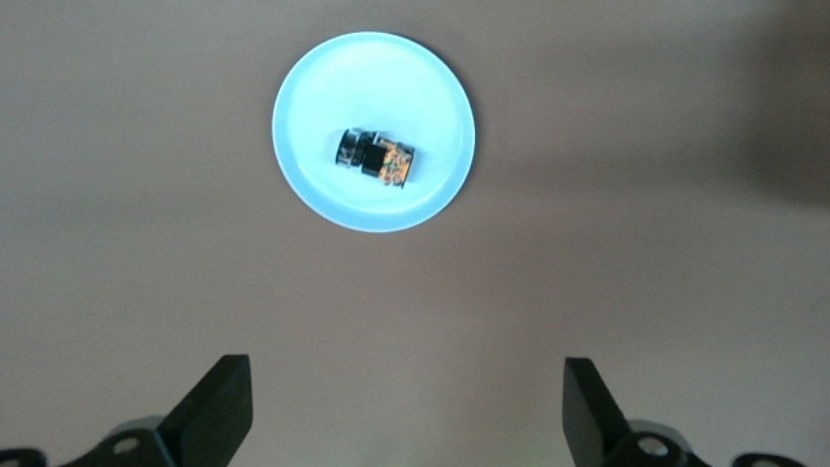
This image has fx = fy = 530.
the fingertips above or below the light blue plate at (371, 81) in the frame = below
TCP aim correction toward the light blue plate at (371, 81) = 53 mm left; 129 mm up
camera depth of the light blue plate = 480 mm
